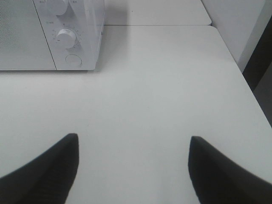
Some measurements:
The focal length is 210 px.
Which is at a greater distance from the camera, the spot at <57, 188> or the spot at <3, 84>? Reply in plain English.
The spot at <3, 84>, it's more distant.
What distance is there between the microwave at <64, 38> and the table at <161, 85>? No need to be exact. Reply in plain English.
I get 23 cm.
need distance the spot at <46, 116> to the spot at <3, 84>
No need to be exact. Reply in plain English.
It's about 16 cm.
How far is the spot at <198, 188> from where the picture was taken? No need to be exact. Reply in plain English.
Somewhere near 11 cm.
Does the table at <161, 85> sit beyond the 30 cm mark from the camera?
Yes.
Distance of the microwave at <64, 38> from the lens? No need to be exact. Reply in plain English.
Depth: 44 cm.
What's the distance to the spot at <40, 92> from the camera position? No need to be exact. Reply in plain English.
Its depth is about 48 cm.
